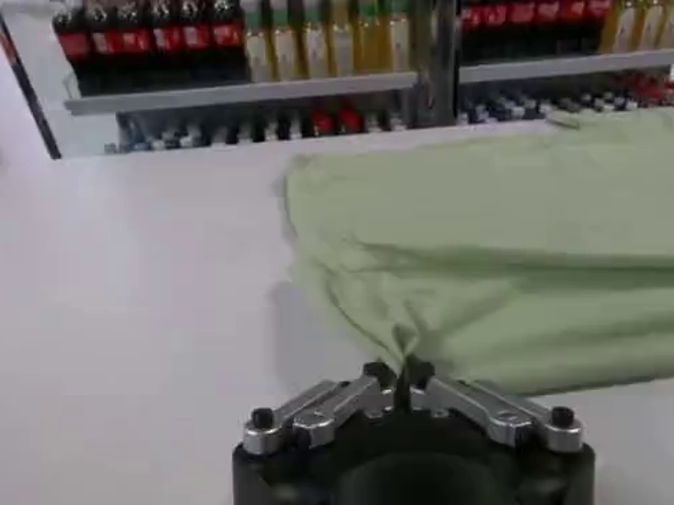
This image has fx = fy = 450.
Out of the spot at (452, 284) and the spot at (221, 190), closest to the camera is the spot at (452, 284).
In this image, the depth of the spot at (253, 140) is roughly 1.300 metres.
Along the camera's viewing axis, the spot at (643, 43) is 1.199 metres out.
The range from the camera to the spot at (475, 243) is 0.326 metres.
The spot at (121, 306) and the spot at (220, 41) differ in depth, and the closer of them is the spot at (121, 306).
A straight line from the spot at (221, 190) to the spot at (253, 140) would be 0.895 metres long.
